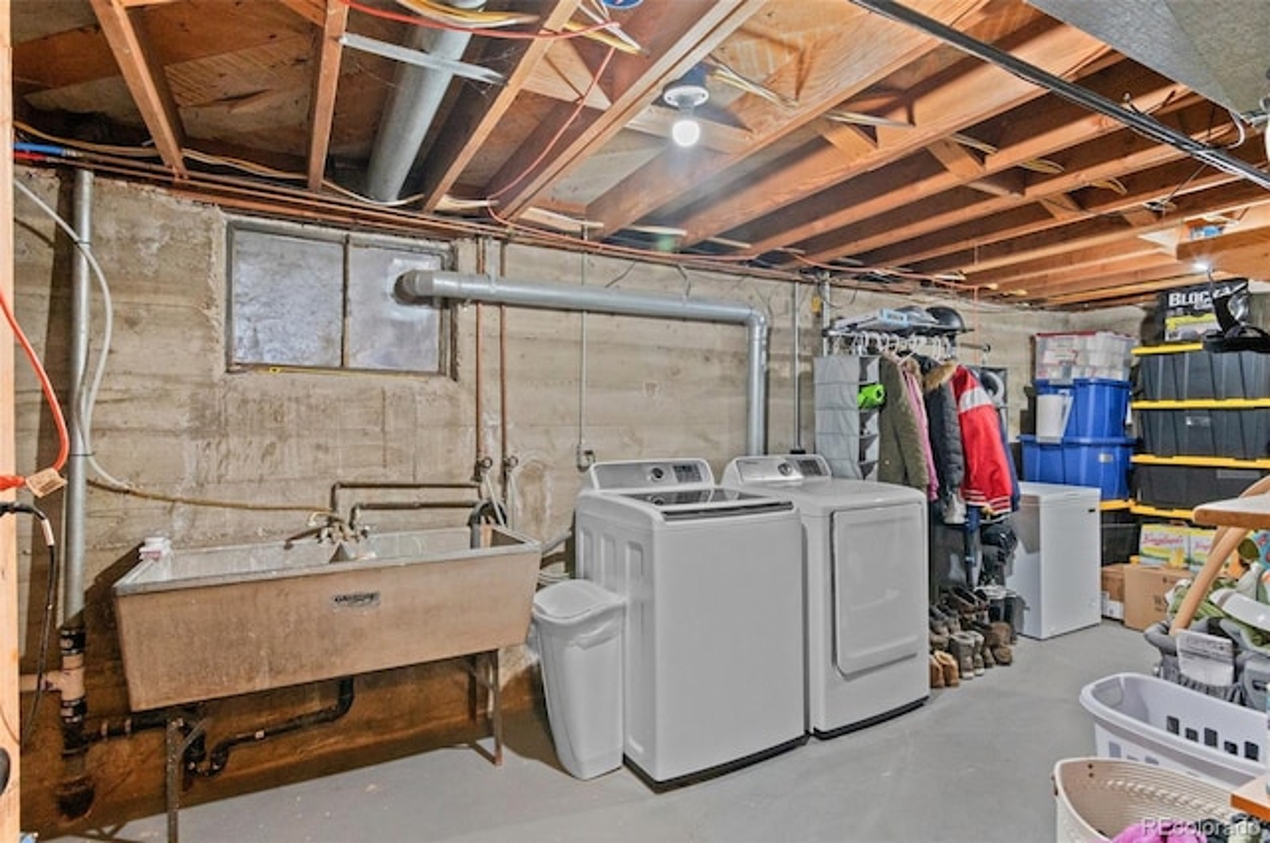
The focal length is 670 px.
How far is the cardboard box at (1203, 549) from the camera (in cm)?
429.3
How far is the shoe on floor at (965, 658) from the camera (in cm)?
358.0
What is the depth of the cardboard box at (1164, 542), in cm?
443.0
